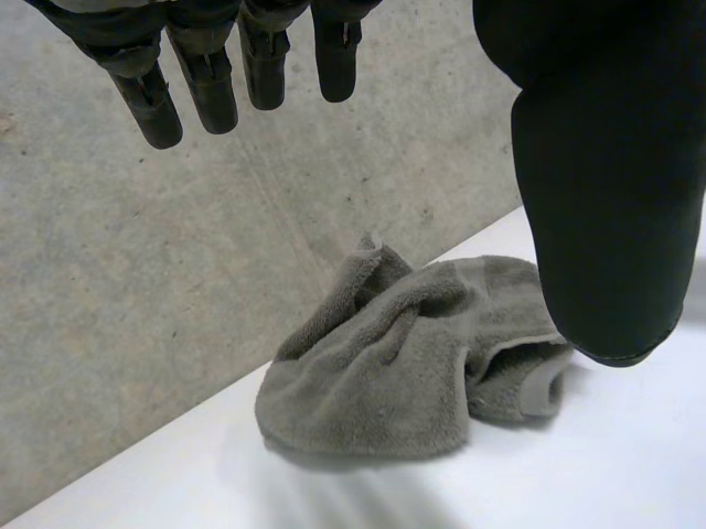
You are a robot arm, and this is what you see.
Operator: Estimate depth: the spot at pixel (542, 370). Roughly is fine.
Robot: roughly 27 cm
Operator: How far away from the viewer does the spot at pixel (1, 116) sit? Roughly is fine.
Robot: roughly 49 cm
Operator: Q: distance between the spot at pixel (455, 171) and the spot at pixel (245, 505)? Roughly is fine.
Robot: roughly 59 cm
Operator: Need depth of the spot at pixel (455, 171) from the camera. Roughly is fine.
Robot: roughly 73 cm
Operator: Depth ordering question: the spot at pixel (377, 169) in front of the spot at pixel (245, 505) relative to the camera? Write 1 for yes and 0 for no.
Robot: 0
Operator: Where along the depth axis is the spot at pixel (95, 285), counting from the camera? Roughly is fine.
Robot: roughly 54 cm
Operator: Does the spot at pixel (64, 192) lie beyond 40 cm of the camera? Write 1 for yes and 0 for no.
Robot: 1
